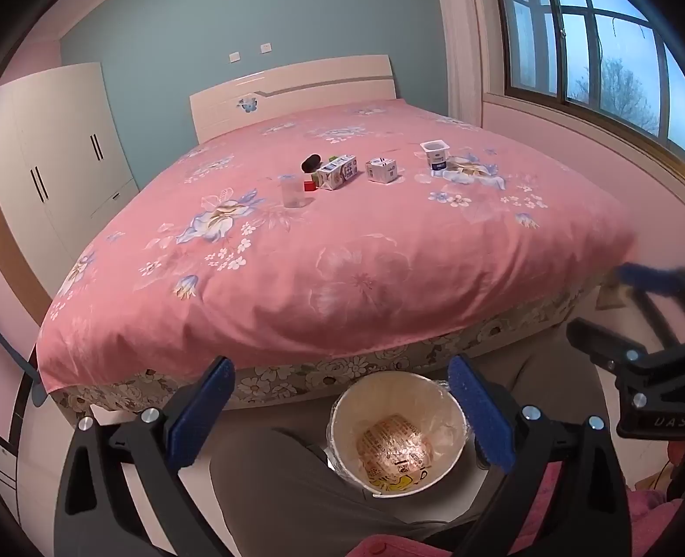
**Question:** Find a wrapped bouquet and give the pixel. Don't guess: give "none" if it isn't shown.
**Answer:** none

**Question:** Estimate the true distance between the pink floral bed located at (349,256) and the surface at (498,174). Don't guess: give "none" if it isn't shown.
**Answer:** I get 47.6 centimetres.

**Question:** Estimate how far from the lens the plastic bag is. Don't guess: give "none" if it isn't shown.
**Answer:** 61.7 centimetres, roughly.

**Question:** Quick check: how far is the surface at (300,415) from the surface at (160,283)?
**Answer:** Roughly 54.5 centimetres.

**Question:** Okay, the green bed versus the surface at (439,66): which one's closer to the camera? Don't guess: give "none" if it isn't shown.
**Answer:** none

**Question:** Work out how far the small white carton located at (382,169) is from the camera's viewpoint. Don't guess: give "none" if it isn't shown.
**Answer:** The small white carton located at (382,169) sits about 53.7 centimetres away.

